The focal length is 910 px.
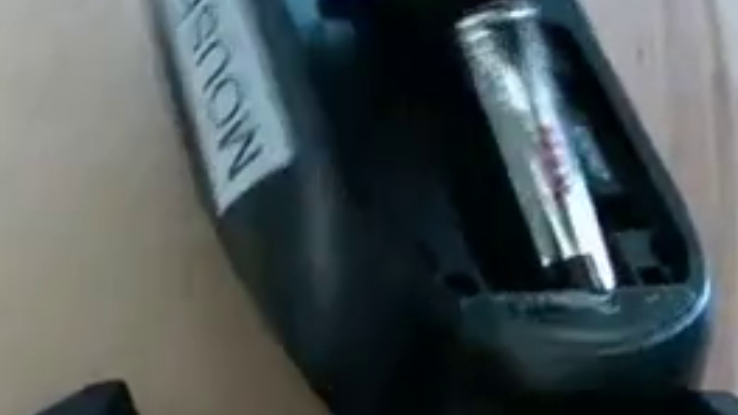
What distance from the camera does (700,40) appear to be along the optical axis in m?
0.17

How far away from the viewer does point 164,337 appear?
11.1 cm

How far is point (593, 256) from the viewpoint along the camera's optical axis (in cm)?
9.7

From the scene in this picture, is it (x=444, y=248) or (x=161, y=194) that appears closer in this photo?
(x=444, y=248)

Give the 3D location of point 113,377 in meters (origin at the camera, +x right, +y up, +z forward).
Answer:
(-0.031, -0.021, 0.107)

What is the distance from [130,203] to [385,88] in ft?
0.14

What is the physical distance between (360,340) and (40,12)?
0.258 ft

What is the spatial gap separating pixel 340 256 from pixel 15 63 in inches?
2.61

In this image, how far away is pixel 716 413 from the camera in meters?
0.10

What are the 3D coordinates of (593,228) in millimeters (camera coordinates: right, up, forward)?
(24, -2, 99)

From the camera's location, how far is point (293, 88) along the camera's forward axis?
98 millimetres

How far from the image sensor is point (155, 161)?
126 millimetres

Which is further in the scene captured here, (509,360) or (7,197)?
(7,197)

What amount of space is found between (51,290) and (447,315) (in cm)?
5.2

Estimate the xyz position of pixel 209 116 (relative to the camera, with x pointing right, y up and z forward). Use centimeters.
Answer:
(-1.8, 1.0, 10.2)

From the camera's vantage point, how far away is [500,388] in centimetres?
8.8

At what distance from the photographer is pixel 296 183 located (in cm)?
9.4

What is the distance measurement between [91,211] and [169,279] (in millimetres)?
14

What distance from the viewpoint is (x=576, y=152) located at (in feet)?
0.34
